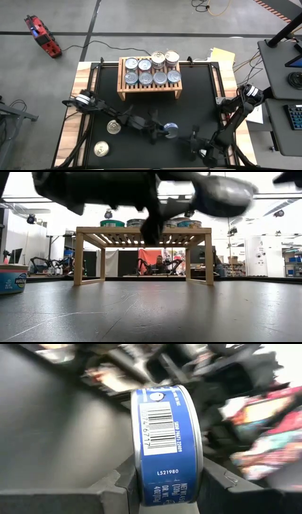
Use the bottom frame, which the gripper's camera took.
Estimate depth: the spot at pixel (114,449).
Looking through the camera, the spot at pixel (114,449) is about 30.1cm away.
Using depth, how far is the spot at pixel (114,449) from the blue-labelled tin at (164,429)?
Measured point to point, the spot at pixel (114,449) and the blue-labelled tin at (164,429) are 23.8cm apart.
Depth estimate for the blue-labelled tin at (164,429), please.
From where the picture was taken, the blue-labelled tin at (164,429) is about 8.0cm away.
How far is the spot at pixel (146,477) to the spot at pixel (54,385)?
The spot at pixel (146,477) and the spot at pixel (54,385) are 36.2cm apart.
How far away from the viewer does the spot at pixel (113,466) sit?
The spot at pixel (113,466) lies at roughly 26.9cm from the camera.
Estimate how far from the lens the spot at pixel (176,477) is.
The z-distance from the camera to the spot at pixel (176,477) is 7.8cm.
